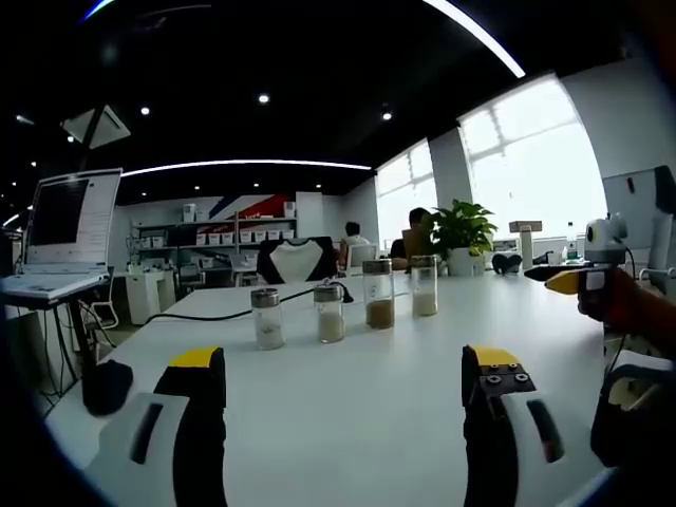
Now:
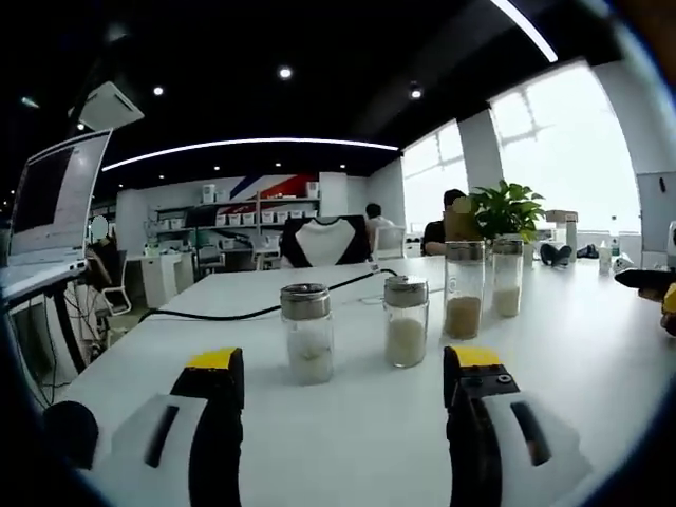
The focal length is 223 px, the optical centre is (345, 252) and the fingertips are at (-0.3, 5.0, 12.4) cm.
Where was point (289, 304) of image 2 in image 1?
[258, 299]
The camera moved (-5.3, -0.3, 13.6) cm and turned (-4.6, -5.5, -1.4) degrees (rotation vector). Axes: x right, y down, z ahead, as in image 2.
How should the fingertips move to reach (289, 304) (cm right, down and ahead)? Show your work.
Same point in image 1: (258, 299)
Lens distortion: too large to triangulate
Estimated depth ≈ 17.4 cm
Right of the camera ≈ -4.5 cm
Down from the camera ≈ 4.2 cm
From the fingertips = (right, down, depth) - fingertips = (-4.5, 4.2, 17.4) - (-0.3, 5.0, 12.4) = (-4.2, -0.8, 5.0) cm
Between the fingers? no
